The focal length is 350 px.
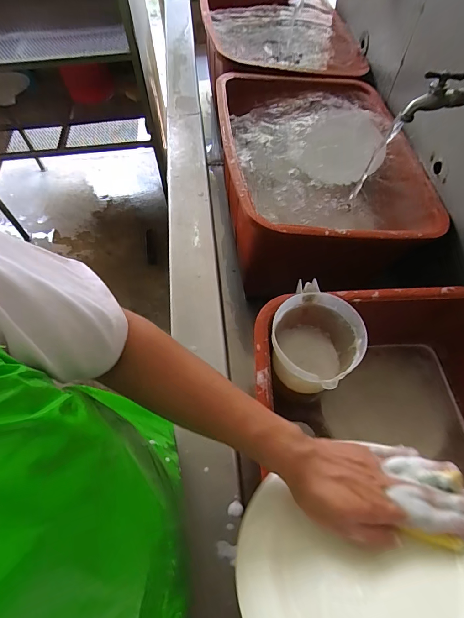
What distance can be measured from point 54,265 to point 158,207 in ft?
5.27

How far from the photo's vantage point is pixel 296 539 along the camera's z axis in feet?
1.18

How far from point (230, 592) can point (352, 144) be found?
90.1cm

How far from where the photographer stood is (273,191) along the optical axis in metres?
0.76

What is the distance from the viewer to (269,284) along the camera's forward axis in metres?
0.85

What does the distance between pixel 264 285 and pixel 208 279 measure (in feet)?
0.56

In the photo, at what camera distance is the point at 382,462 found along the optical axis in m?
0.37

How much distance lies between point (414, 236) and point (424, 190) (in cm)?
15.3

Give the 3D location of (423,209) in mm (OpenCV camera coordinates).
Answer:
(401, -208, 726)

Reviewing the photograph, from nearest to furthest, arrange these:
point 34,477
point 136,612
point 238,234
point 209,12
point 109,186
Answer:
point 34,477 < point 136,612 < point 238,234 < point 209,12 < point 109,186

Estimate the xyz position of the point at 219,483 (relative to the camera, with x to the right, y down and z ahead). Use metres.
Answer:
(-0.019, 0.277, 0.553)

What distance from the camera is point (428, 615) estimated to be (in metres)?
0.28

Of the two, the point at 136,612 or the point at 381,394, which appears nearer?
the point at 136,612

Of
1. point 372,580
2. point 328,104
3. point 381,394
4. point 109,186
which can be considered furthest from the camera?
point 109,186

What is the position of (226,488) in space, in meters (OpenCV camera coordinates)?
(-0.008, 0.284, 0.549)

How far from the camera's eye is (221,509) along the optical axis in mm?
536

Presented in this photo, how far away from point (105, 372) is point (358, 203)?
0.62 m

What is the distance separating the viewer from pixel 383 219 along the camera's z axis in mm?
715

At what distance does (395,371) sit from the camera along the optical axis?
708 mm

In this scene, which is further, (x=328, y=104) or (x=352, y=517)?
(x=328, y=104)

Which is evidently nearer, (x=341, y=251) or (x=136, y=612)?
(x=136, y=612)

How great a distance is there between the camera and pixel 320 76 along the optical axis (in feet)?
3.02

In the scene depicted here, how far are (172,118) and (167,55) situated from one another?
35.8 centimetres
